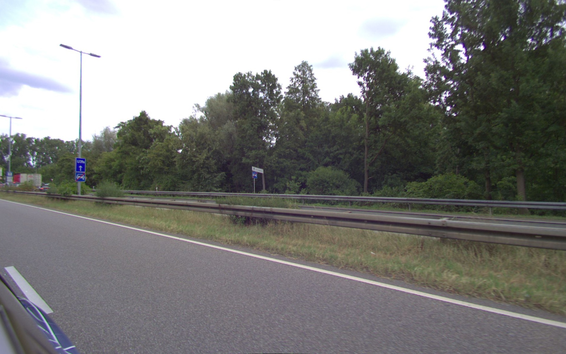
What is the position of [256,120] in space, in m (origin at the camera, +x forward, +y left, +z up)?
(35.20, 2.64, 6.47)

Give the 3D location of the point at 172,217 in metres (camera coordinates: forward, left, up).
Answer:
(10.21, 3.68, -1.41)

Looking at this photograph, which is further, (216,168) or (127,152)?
(127,152)

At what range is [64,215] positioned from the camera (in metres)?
13.6

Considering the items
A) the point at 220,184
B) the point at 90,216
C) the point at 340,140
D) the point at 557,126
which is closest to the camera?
the point at 90,216

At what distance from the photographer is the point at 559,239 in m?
4.12

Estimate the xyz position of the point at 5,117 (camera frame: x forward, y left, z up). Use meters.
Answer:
(38.67, 35.89, 7.43)

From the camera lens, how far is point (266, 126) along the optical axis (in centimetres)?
3538

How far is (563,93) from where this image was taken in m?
16.0

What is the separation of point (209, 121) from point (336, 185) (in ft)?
88.8

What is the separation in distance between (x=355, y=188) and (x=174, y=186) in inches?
1126

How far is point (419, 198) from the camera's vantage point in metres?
20.6

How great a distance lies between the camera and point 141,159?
49.5 meters

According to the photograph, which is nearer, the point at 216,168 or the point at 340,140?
the point at 340,140

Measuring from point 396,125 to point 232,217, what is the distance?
23224 mm

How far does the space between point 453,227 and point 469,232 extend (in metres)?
0.24

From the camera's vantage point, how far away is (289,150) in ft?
126

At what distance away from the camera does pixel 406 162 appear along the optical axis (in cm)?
3150

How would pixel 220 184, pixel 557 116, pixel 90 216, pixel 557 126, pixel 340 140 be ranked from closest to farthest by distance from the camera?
1. pixel 90 216
2. pixel 557 116
3. pixel 557 126
4. pixel 340 140
5. pixel 220 184

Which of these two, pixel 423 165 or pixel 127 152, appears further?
pixel 127 152

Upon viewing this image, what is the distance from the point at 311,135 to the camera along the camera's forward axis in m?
44.2

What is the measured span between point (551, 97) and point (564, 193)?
5.18 meters

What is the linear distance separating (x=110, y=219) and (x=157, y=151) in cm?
3729
